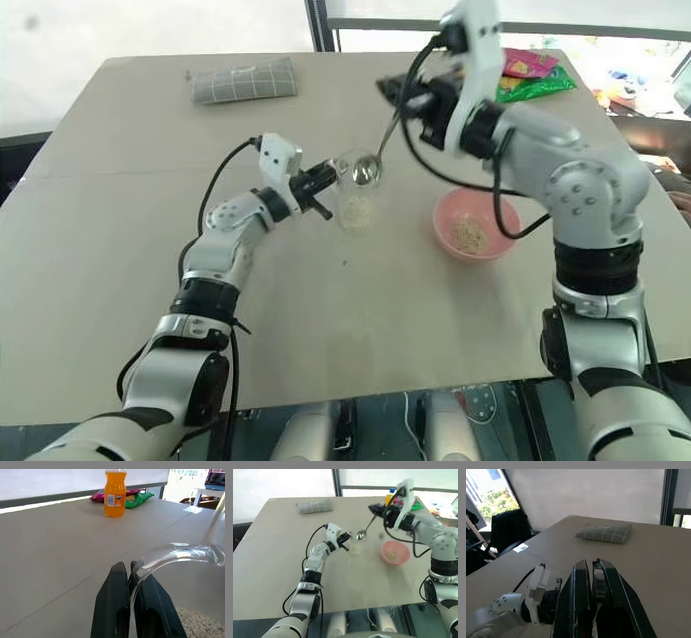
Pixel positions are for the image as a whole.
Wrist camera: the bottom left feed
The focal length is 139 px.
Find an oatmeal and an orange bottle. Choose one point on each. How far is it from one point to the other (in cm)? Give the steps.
Oatmeal: pixel (196, 623), depth ≈ 14.1 cm
Orange bottle: pixel (115, 492), depth ≈ 37.1 cm
Offset across the image ≈ 25.4 cm
Depth offset = 37.1 - 14.1 = 23.0 cm
Straight-line distance = √(offset across the image² + depth offset²) = √(25.4² + 23.0²) = 34.3 cm
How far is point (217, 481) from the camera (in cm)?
116.4
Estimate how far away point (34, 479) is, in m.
0.558
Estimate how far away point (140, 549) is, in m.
0.272
